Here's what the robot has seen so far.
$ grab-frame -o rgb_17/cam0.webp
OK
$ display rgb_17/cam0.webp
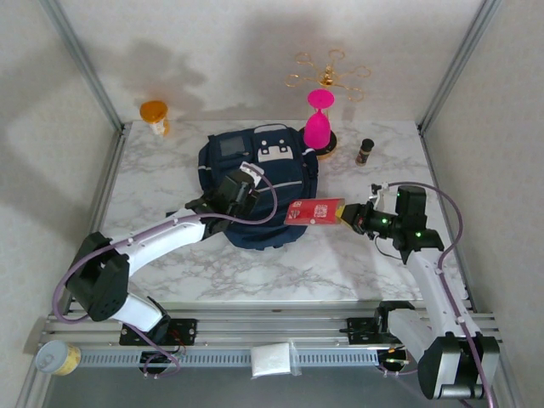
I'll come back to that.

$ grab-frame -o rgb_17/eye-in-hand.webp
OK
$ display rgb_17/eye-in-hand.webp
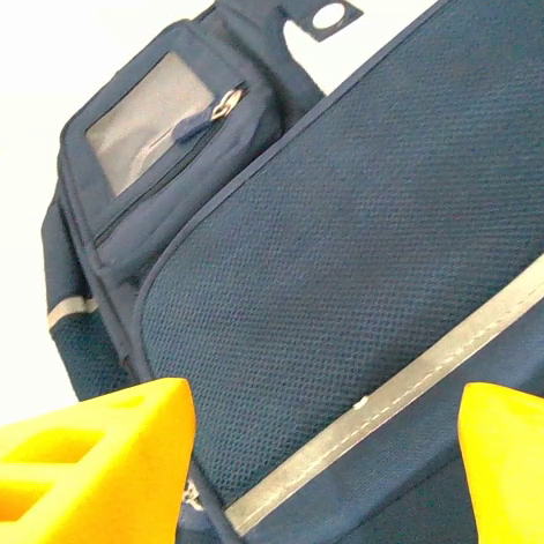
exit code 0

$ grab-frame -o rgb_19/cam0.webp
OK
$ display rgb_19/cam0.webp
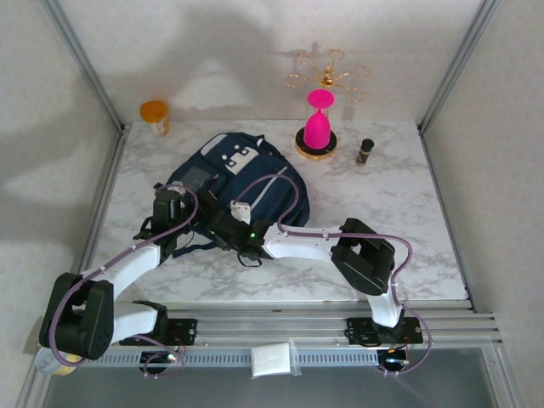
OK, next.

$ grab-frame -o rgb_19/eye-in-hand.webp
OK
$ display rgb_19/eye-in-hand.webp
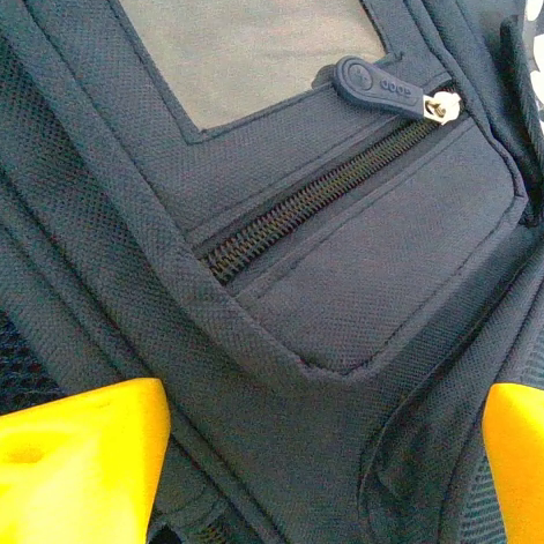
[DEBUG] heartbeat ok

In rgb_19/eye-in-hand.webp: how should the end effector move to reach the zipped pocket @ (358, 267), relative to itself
Right: 0.7 centimetres, up: 1.8 centimetres, forward: 2.8 centimetres
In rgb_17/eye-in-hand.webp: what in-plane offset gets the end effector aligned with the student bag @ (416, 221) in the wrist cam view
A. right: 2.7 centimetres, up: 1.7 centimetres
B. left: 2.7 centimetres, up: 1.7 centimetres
A
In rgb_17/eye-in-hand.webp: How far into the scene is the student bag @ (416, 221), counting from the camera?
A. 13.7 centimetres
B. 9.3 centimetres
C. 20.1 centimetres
A
